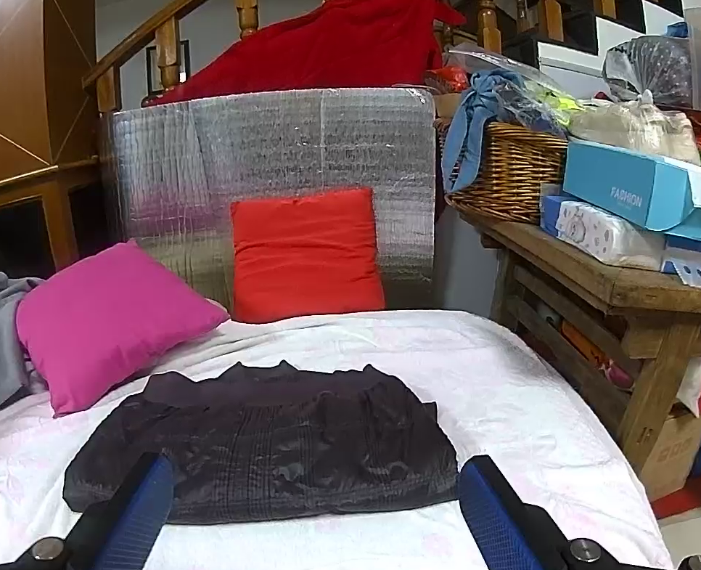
Estimate depth: point (305, 347). Reply in plain English. Answer: I'd estimate 92.3 centimetres.
Estimate depth: point (270, 213). Reply in plain English. Answer: I'd estimate 125.6 centimetres.
Estimate depth: point (149, 288). Reply in plain English. Answer: I'd estimate 86.2 centimetres.
Estimate depth: point (125, 27). Reply in plain English. Answer: I'd estimate 369.5 centimetres.
